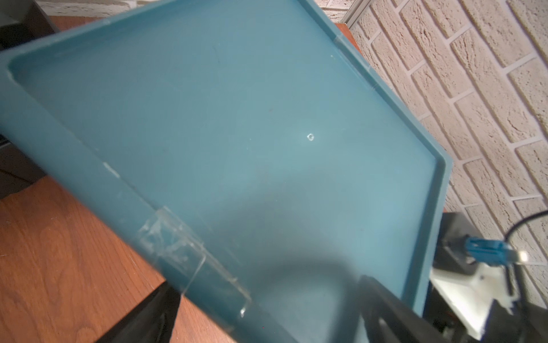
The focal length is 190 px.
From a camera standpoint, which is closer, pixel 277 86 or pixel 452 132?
pixel 277 86

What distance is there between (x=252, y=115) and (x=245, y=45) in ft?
0.160

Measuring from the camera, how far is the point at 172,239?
0.232 ft

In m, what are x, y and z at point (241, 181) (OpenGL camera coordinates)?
(-0.015, -0.004, -0.096)

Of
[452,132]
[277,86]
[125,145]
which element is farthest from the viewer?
[452,132]

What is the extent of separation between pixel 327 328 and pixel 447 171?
153 millimetres

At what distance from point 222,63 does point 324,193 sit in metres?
0.094

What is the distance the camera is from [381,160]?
0.141 m

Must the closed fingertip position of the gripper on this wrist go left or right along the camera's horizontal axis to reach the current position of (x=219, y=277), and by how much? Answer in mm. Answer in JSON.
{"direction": "left", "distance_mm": 20}

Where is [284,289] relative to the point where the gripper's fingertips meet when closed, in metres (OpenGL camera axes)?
(0.006, 0.000, 0.006)

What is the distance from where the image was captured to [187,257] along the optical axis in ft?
0.232

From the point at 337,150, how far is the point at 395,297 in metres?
0.079

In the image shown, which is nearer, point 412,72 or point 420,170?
point 420,170

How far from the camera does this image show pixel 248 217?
9.3cm

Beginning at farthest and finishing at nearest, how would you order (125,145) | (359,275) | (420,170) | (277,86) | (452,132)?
1. (452,132)
2. (420,170)
3. (277,86)
4. (359,275)
5. (125,145)

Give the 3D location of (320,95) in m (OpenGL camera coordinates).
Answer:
(0.036, 0.053, -0.139)

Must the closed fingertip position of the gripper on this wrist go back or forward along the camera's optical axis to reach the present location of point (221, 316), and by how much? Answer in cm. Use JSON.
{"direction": "back", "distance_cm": 2.6}

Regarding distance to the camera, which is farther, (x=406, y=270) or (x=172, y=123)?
(x=406, y=270)

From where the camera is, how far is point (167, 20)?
0.109 m

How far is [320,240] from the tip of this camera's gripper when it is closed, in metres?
0.032

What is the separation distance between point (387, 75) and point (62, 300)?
0.793 m

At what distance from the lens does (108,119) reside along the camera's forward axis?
0.083m

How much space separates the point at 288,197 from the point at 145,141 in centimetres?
7.2

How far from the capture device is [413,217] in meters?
0.135

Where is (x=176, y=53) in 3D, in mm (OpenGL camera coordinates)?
(-52, 62, -105)

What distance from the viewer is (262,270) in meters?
0.088

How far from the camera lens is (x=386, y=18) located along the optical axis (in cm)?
52.7
